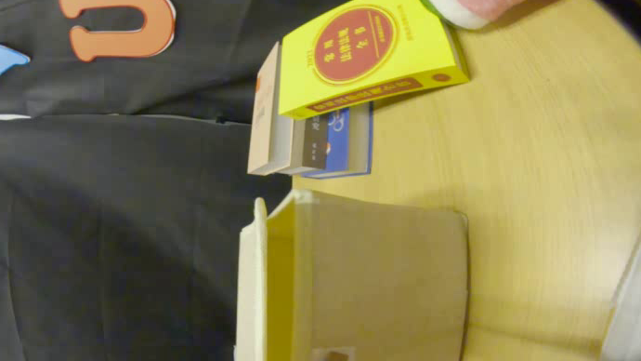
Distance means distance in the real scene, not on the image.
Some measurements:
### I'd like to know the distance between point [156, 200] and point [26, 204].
approximately 54.1 centimeters

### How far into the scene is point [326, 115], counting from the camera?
approximately 44.7 centimeters

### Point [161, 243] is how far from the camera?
approximately 86.3 centimeters

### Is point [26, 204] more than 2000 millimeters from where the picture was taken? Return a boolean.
false

